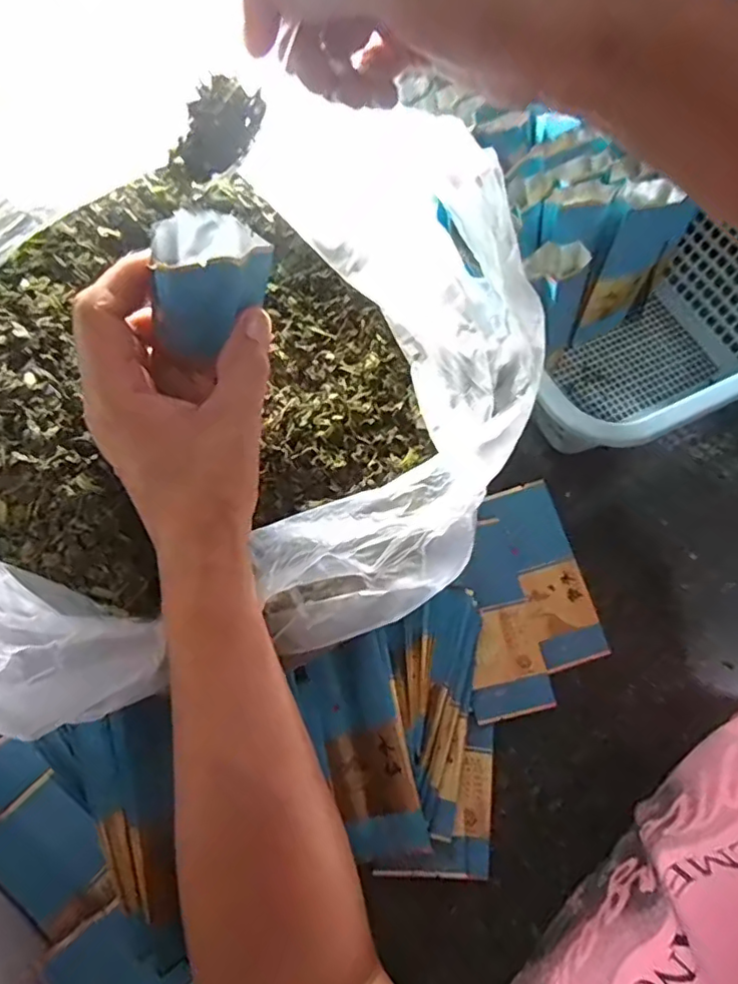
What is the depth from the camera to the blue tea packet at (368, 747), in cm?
34.7
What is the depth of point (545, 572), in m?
0.404
